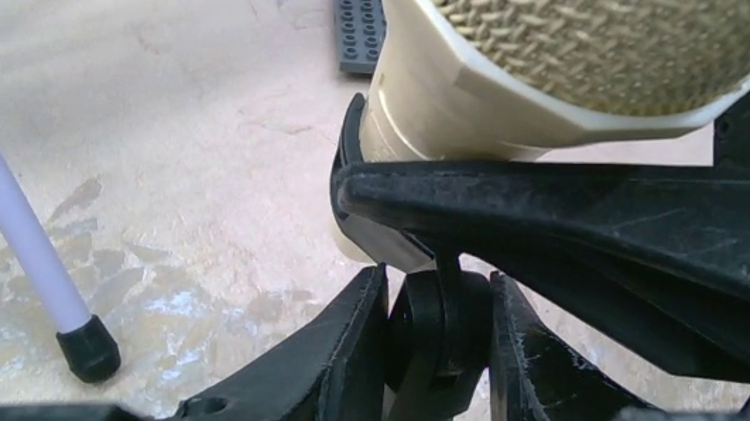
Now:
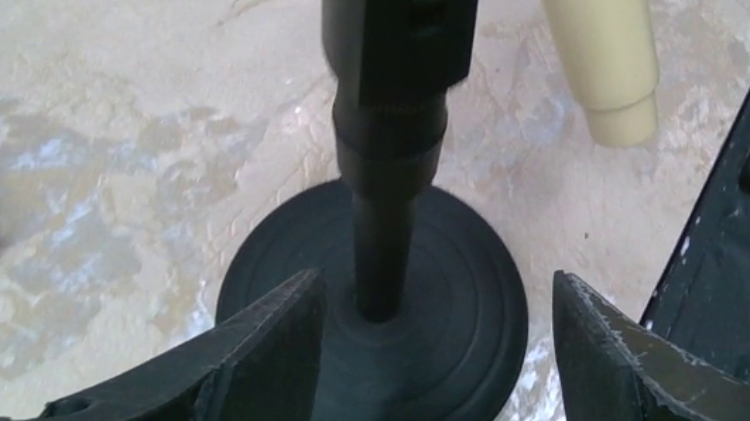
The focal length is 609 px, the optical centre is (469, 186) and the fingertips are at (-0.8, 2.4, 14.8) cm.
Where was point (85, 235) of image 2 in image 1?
[187, 379]
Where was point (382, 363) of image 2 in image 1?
out of view
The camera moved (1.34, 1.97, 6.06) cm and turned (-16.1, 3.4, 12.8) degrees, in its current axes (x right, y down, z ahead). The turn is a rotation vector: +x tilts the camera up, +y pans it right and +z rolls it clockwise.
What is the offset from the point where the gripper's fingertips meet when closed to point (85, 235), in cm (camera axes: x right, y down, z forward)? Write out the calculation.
Same point in image 1: (187, 379)
Lens distortion: small
Corrected for the turn = (187, 379) rotated by (16.1, -3.4, -12.8) degrees = (191, 264)
Disparity in x = 191 - 85 = 106 px
Pixels from centre = 191 - 469 = -278 px
Depth = (focal length * move right - pixels from centre * move ahead) / disparity = (609 * 1.34 - (-278) * 6.06) / 106 = (816.06 - (-1684.68)) / 106 = 2500.74 / 106 = 23.6 cm
Right of the camera ≈ -15.1 cm
Down from the camera ≈ 1.9 cm
Offset = (right, down, depth) - fingertips = (-15.1, 1.9, 23.6) - (-0.8, 2.4, 14.8) = (-14.3, -0.5, 8.8) cm
Between the fingers? no
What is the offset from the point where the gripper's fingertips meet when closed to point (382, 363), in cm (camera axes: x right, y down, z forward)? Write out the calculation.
Same point in image 1: out of view, so can't triangulate
Depth by eye ≈ 21.5 cm
Right of the camera = (x - centre x) * depth / focal length = (382 - 469) * 21.5 / 609 = -3.1 cm
Down from the camera = (y - centre y) * depth / focal length = (363 - 186) * 21.5 / 609 = 6.2 cm
Offset = (right, down, depth) - fingertips = (-3.1, 6.2, 21.5) - (-0.8, 2.4, 14.8) = (-2.3, 3.8, 6.7) cm
Between the fingers? no
